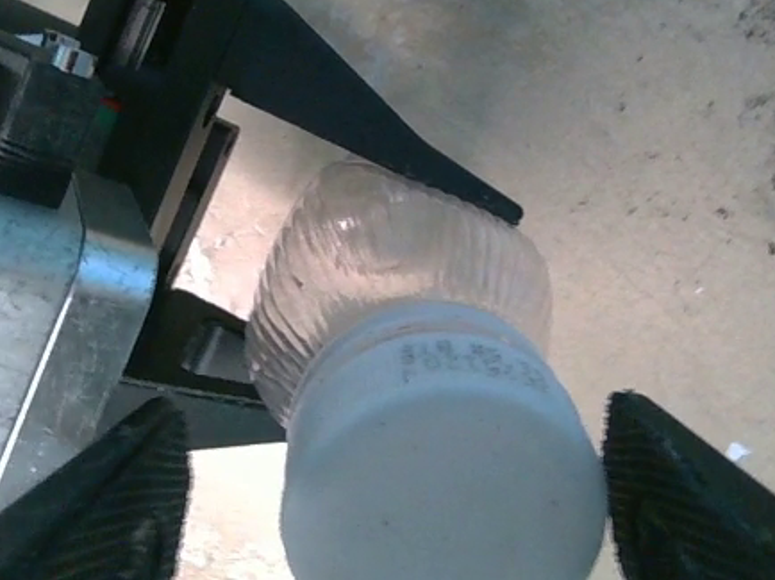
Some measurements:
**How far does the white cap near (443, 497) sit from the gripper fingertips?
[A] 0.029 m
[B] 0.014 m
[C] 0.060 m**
B

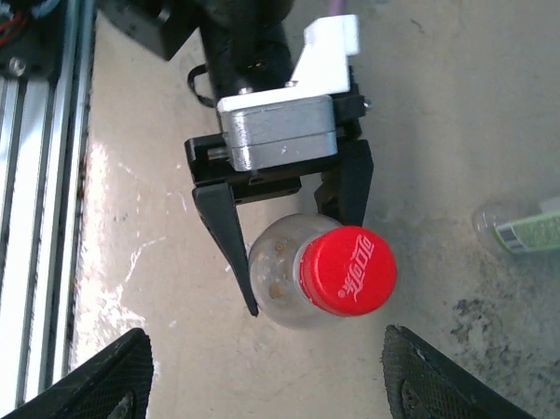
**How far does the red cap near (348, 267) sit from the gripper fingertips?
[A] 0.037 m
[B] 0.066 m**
A

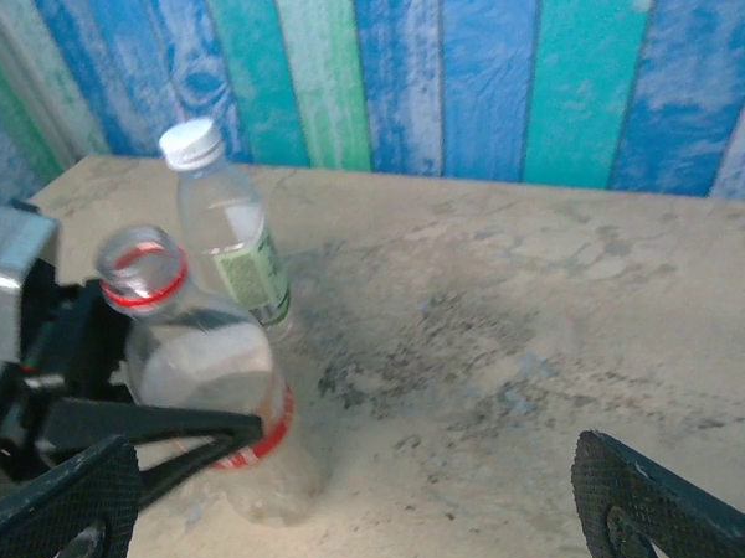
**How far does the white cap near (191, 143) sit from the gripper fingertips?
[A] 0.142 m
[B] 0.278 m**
B

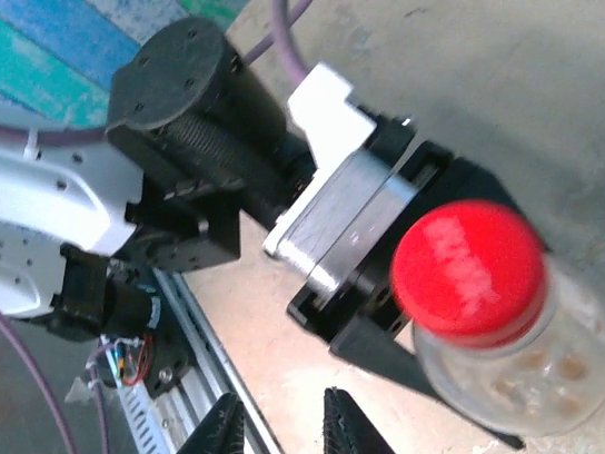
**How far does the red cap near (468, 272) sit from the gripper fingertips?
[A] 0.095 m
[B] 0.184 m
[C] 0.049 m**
C

